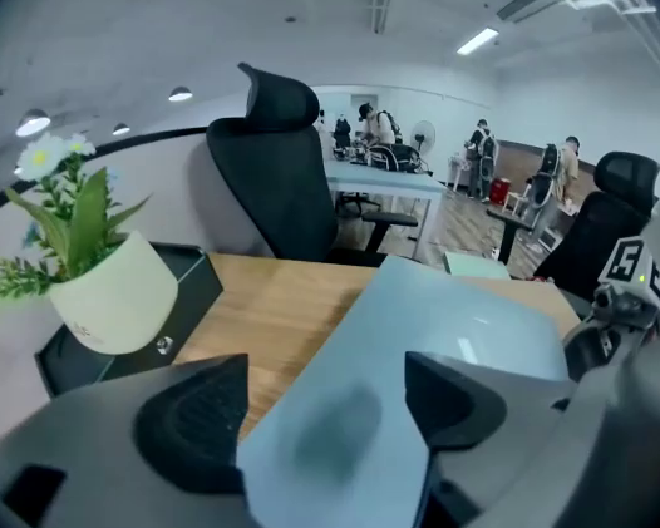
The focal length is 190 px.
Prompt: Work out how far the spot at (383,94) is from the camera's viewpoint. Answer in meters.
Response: 3.432 m

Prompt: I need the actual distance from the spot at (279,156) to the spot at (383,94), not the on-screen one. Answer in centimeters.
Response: 490.2 cm

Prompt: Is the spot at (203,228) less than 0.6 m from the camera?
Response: Yes

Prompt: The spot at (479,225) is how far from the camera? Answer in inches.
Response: 105.6 in

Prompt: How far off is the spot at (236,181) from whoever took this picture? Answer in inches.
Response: 13.1 in

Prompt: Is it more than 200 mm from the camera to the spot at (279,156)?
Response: Yes

